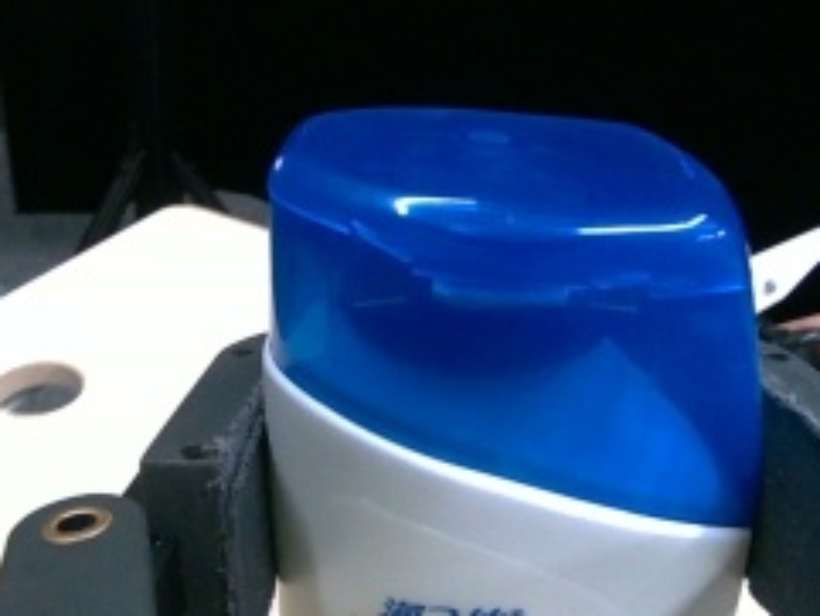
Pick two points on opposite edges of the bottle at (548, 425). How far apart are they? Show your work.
Physical size ≈ 5.1 cm
Edges: (270, 425), (757, 425)
Size in the image = 757 − 270 = 487 px
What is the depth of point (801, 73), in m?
0.834
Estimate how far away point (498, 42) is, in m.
1.054
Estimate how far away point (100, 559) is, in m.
0.062
